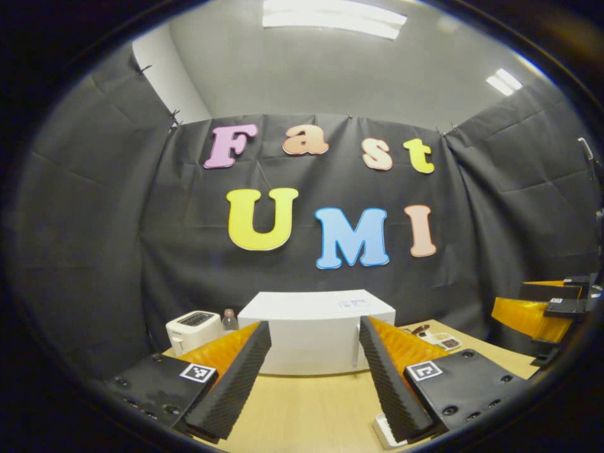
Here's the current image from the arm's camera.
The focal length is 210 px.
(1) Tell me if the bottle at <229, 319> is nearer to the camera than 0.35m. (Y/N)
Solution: N
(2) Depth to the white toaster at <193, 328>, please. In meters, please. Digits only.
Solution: 0.513
